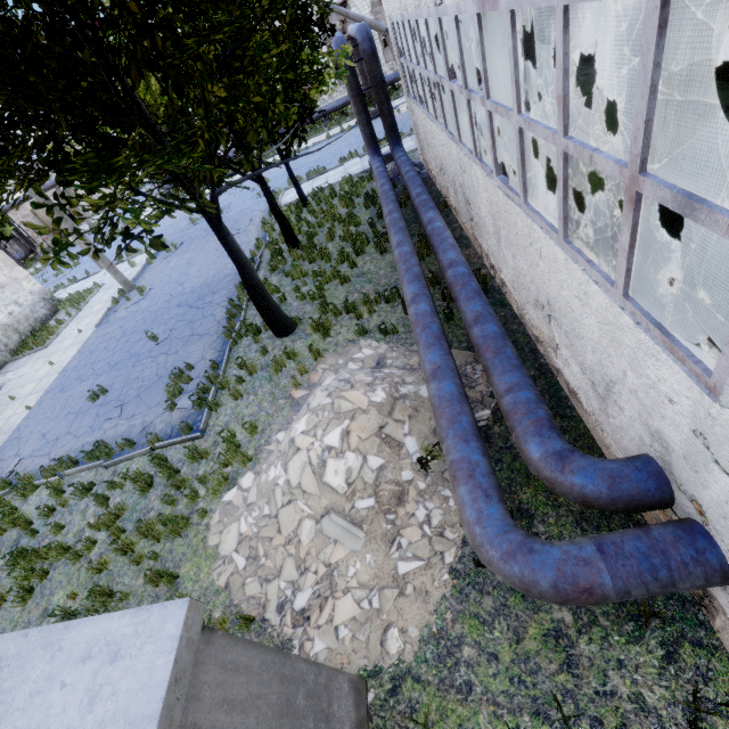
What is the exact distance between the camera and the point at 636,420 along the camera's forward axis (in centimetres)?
405

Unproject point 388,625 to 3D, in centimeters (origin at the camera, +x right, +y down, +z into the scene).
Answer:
(32, 346, 483)

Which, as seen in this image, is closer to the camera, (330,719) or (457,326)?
(330,719)

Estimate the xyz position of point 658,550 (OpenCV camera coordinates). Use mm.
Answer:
(2722, 1721, 3369)

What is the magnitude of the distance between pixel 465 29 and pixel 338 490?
57.1 feet

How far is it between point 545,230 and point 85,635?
20.4 feet

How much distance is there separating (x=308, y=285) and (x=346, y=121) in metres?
24.6

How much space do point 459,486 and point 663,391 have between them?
2334mm

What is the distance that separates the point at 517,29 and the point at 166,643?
654cm

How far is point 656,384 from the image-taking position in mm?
3428

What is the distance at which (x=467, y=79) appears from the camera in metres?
6.56

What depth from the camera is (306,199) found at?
18203 millimetres

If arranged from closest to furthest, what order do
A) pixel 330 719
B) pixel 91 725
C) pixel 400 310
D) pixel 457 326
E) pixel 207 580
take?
pixel 91 725 < pixel 330 719 < pixel 207 580 < pixel 457 326 < pixel 400 310

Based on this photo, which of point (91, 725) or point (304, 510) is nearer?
point (91, 725)

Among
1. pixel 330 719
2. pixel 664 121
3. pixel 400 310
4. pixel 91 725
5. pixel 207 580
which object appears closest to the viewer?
pixel 91 725

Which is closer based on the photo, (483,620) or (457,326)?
(483,620)

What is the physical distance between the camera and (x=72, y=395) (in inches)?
520

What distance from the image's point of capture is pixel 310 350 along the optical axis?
9.29 m

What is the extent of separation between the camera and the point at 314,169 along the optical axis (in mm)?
21719

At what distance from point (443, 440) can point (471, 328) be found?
2302 mm

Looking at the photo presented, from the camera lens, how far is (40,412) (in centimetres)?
1319

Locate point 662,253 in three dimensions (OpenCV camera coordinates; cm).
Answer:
(434, -162, 531)

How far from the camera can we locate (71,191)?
45.5m
